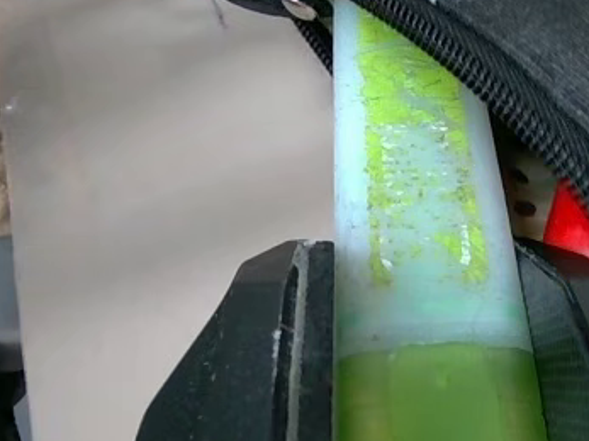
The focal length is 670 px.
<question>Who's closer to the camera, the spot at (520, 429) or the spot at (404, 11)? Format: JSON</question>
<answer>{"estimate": "spot at (520, 429)"}</answer>
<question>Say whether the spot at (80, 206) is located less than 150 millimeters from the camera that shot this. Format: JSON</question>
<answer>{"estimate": false}</answer>
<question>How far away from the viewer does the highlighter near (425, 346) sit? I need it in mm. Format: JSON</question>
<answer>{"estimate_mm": 79}</answer>
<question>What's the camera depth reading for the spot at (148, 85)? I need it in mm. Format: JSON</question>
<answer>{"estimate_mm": 237}</answer>
